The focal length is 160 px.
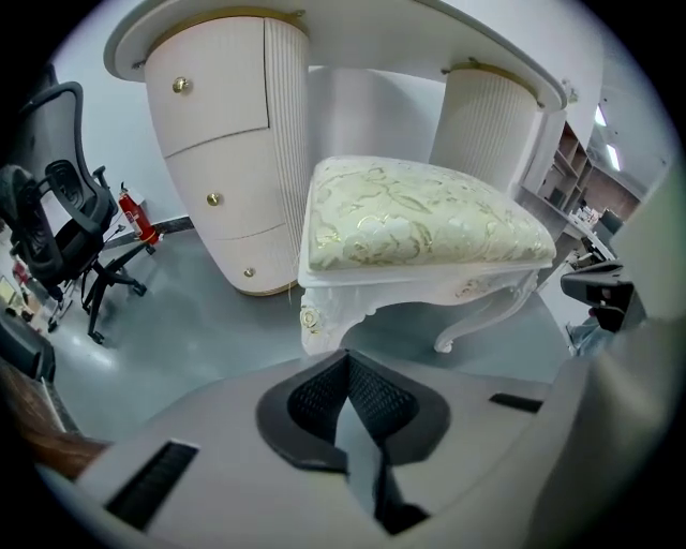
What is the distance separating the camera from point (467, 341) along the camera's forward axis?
17.55 inches

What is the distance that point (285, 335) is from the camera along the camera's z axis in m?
0.450

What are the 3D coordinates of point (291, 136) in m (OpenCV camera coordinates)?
(-0.111, -0.285, 0.269)

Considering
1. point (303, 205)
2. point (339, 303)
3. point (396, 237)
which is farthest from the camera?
point (303, 205)

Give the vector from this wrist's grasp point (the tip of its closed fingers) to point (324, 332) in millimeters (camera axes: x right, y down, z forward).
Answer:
(-27, 3, 36)

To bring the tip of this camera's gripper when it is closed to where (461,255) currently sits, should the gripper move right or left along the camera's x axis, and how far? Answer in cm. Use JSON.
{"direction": "right", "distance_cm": 7.4}

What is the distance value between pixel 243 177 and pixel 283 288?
1.173 ft

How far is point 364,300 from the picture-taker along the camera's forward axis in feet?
0.466

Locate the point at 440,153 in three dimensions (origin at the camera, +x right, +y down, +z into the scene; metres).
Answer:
(0.298, -0.373, 0.392)

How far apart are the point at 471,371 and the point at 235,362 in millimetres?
729

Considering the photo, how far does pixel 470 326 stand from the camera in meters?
0.310

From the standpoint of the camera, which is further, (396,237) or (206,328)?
(206,328)

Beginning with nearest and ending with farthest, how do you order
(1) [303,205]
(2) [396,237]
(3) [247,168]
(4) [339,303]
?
(2) [396,237], (4) [339,303], (3) [247,168], (1) [303,205]

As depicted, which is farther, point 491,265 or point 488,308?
point 488,308

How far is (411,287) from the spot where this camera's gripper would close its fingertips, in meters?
0.074

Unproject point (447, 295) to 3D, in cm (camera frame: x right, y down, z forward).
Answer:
(10.9, 2.3, 15.3)

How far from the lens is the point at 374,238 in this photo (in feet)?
0.300

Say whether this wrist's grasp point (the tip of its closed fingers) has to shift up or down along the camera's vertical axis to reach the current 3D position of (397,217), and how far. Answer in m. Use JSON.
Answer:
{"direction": "up", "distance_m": 0.089}

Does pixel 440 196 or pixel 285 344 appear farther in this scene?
pixel 285 344

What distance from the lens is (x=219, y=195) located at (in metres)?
0.256

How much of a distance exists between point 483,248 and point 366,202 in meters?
0.095

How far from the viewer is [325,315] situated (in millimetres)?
140

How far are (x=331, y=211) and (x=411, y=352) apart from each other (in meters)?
0.483

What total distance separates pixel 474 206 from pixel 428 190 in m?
0.044

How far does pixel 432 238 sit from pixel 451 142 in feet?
1.625

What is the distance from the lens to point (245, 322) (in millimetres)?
462

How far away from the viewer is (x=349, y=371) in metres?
0.098
